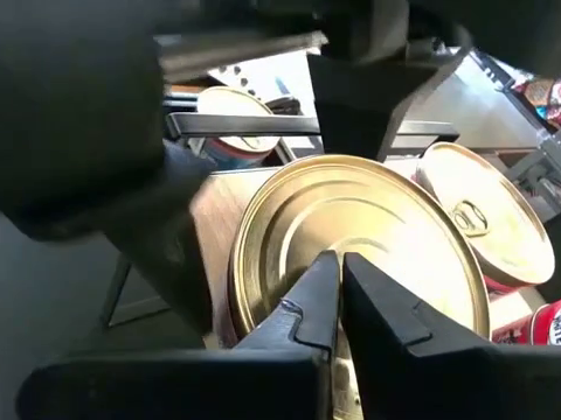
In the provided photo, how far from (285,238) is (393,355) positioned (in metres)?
0.052

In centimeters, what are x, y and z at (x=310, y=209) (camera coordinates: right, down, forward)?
(0.9, 0.0, 11.6)

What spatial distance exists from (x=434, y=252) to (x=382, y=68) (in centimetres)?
7.0

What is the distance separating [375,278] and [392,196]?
53mm

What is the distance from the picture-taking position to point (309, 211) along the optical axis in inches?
4.53

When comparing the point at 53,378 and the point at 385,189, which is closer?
the point at 53,378

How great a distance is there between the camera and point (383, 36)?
0.131 meters

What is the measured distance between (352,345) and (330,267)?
0.020m

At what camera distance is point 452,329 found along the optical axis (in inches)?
2.41

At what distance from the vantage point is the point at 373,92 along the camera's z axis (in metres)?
0.143

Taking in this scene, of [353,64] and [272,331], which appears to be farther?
[353,64]

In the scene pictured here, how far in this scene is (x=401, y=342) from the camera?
5.9 cm

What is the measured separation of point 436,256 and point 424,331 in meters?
0.072

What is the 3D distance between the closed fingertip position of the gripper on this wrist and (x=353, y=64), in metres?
0.083

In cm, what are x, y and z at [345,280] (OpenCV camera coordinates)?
(1.6, 1.7, 9.3)

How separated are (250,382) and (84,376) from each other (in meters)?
0.014

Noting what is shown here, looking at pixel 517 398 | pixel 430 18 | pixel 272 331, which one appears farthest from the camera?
pixel 430 18

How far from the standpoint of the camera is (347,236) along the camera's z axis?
118 millimetres

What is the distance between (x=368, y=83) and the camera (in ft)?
0.469

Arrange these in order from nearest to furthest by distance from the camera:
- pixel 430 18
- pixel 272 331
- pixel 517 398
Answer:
1. pixel 517 398
2. pixel 272 331
3. pixel 430 18

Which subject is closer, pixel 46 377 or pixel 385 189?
pixel 46 377

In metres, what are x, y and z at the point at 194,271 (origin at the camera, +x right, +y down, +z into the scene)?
(-0.022, 0.016, 0.101)

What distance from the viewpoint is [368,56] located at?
0.136 m

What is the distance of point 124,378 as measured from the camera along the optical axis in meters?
0.034

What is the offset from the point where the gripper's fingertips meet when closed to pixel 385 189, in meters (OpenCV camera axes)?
(0.017, -0.026, 0.022)

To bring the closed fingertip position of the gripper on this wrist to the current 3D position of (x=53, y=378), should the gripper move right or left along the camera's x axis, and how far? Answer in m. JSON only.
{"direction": "left", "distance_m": 0.039}

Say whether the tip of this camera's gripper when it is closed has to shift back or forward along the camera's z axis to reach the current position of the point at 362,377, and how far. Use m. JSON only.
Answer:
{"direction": "back", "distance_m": 0.026}
